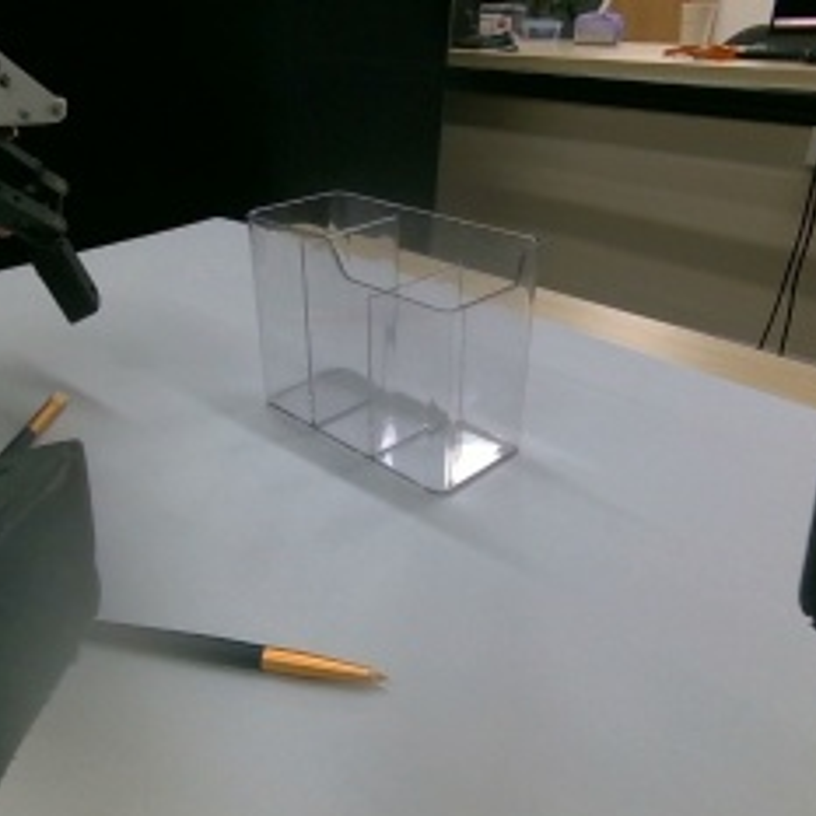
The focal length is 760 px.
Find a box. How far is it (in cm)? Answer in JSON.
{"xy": [365, 372], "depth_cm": 32.8}
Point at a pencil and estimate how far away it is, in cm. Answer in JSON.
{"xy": [215, 649], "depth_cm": 24.5}
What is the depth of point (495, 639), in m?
0.253
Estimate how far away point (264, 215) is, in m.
0.363
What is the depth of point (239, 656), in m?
0.242
